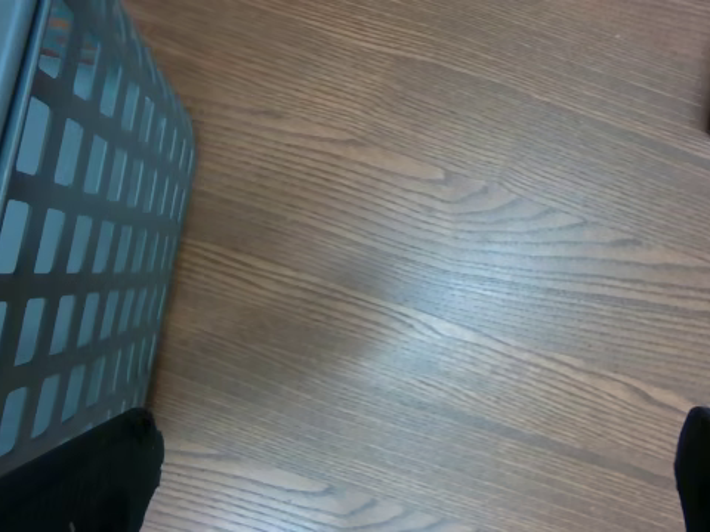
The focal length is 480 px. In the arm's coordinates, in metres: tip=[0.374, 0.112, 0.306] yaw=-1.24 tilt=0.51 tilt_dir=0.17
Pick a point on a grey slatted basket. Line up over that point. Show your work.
Grey slatted basket: pixel (56, 127)
Where the gripper would land: (361, 324)
Error right in the picture ≈ -0.115 m
Error up in the picture ≈ 0.086 m
Picture right, in the arm's axes = (cos(yaw), sin(yaw)) = (cos(-1.24), sin(-1.24)) = (0.325, -0.946)
Picture up, in the arm's axes = (-sin(yaw), cos(yaw)) = (0.946, 0.325)
Move = error right · picture right + error up · picture up = -0.115 · (0.325, -0.946) + 0.086 · (0.946, 0.325) = (0.044, 0.137) m
Goal = tip + move = (0.374, 0.112) + (0.044, 0.137) = (0.418, 0.249) m
Length of the move = √(0.044² + 0.137²) = 0.144 m
Lined up before moving (within 0.02 m)? 0.144 ≥ 0.02, so no
